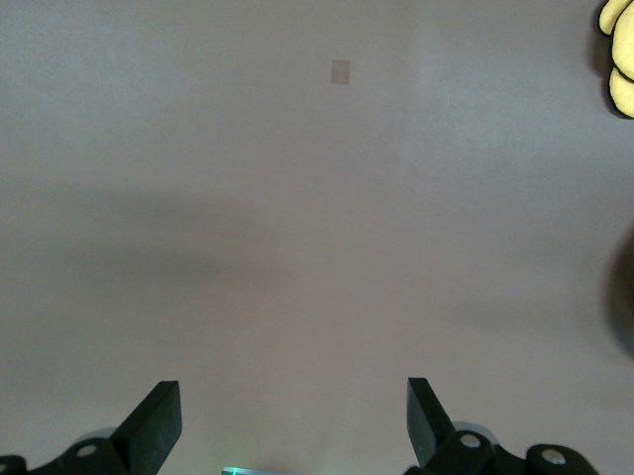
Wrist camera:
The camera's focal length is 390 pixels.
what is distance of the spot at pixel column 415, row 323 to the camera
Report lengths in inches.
22.7
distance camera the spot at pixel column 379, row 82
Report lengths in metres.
0.501
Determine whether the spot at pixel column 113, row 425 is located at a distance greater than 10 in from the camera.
Yes.
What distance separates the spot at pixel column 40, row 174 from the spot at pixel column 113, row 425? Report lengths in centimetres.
40.4
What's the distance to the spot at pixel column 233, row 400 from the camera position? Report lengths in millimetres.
606
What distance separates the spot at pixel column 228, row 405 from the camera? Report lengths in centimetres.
60.8
